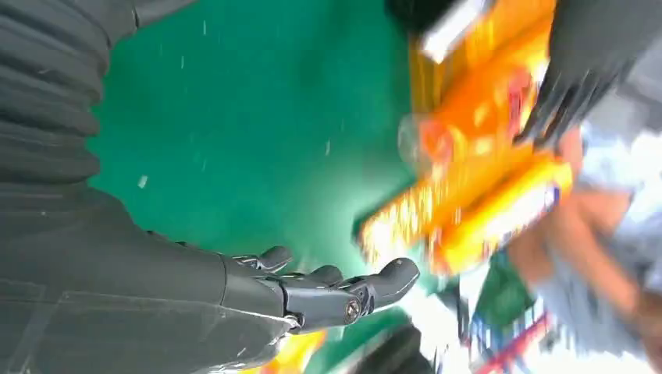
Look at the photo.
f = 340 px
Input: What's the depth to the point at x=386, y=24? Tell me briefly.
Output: 0.287 metres from the camera.
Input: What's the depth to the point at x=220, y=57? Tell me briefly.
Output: 0.229 metres from the camera.
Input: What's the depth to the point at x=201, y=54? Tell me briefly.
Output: 0.221 metres from the camera.
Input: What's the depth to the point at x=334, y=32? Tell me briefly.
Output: 0.265 metres from the camera.
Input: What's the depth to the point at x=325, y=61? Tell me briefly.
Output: 0.277 metres from the camera.
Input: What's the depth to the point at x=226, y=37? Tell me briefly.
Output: 0.223 metres from the camera.
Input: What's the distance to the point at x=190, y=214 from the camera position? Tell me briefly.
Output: It's 0.301 metres away.
